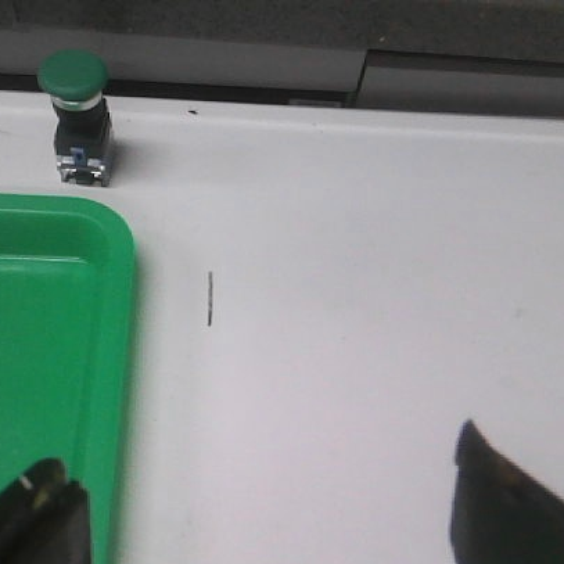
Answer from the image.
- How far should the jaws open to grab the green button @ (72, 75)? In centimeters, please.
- It measures about 4 centimeters.
